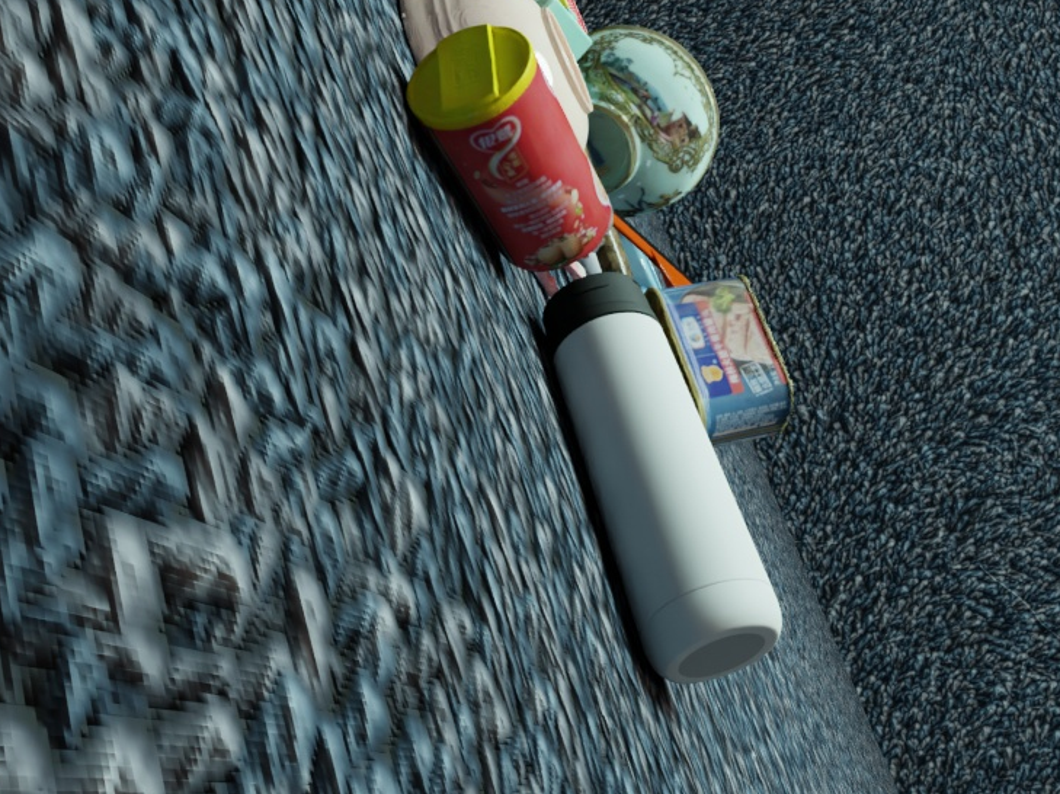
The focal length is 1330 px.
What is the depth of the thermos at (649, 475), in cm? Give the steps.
Edges: (592, 274), (727, 672)
Actual span across the view ≈ 22.4 cm
Apparent span = √((727 − 592)² + (672 − 274)²) = 420 px
Distance from the camera = focal length × actual span / apparent span = 1330 × 22.4 / 420 = 70.9 cm
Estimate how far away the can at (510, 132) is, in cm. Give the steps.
Edges: (444, 38), (588, 254)
Actual span across the view ≈ 13.4 cm
Apparent span = √((588 − 444)² + (254 − 38)²) = 260 px
Distance from the camera = focal length × actual span / apparent span = 1330 × 13.4 / 260 = 68.5 cm
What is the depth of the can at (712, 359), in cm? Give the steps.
Edges: (696, 284), (762, 435)
Actual span across the view ≈ 9.5 cm
Apparent span = √((762 − 696)² + (435 − 284)²) = 165 px
Distance from the camera = focal length × actual span / apparent span = 1330 × 9.5 / 165 = 76.6 cm
